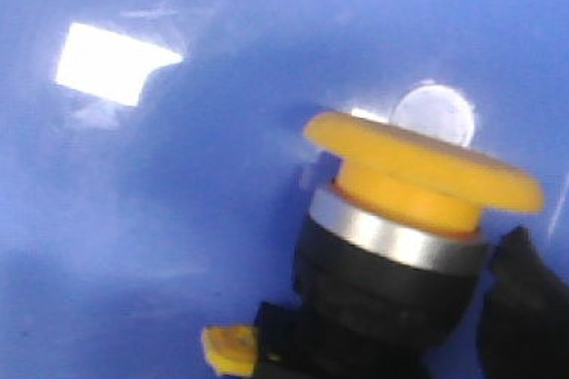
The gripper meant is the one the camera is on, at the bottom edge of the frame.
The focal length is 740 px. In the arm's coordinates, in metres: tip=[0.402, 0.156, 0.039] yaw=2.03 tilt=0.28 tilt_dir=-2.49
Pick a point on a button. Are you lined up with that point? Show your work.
Button: pixel (381, 278)
Spot straight below the gripper: (229, 350)
Error right in the picture ≈ 0.023 m
Error up in the picture ≈ 0.015 m
Picture right, in the arm's axes = (cos(yaw), sin(yaw)) = (cos(2.03), sin(2.03)) = (-0.443, 0.896)
Picture up, in the arm's axes = (-sin(yaw), cos(yaw)) = (-0.896, -0.443)
Move = error right × picture right + error up × picture up = 0.023 × (-0.443, 0.896) + 0.015 × (-0.896, -0.443) = (-0.024, 0.014) m
New position = tip + move = (0.402, 0.156) + (-0.024, 0.014) = (0.378, 0.170) m
Length of the move = √((-0.024)² + 0.014²) = 0.028 m
Lined up (within 0.02 m)? 0.028 ≥ 0.02, so no
